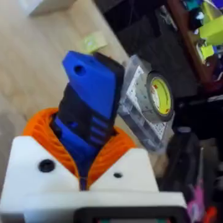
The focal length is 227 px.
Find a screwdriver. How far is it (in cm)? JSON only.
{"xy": [88, 111], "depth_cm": 15.3}
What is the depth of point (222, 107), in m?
2.08
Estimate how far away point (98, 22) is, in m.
0.49
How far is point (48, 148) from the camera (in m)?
0.15
